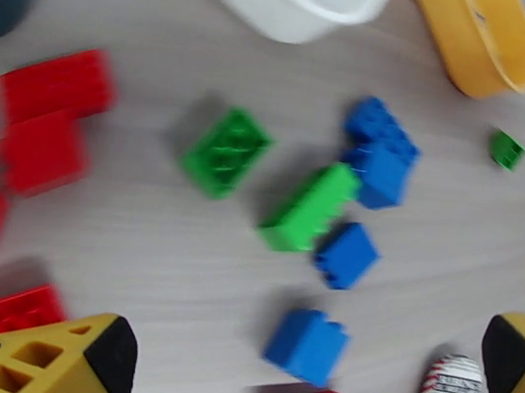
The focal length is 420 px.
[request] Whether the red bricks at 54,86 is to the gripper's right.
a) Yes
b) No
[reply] b)
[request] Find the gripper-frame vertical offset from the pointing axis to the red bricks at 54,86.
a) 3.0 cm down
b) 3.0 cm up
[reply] b)
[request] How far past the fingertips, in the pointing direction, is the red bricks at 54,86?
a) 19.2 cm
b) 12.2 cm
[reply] b)
